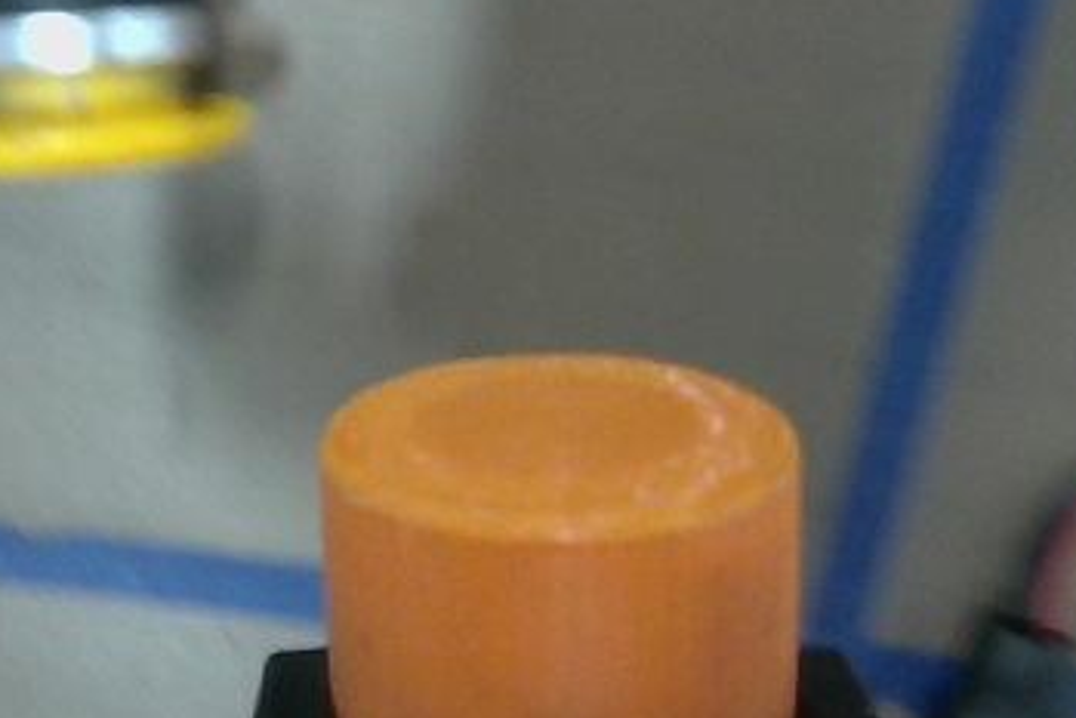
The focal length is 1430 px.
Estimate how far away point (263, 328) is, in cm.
20.3
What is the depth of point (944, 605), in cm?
21.6
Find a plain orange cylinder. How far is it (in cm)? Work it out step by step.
Location: (562, 553)
Endpoints: (331, 653), (796, 653)
Size in pixels = 796 - 331 = 465 px
True size ≈ 3.9 cm
Distance = focal length × true size / size in pixels = 1430 × 3.9 / 465 = 12.0 cm
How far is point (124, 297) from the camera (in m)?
0.201
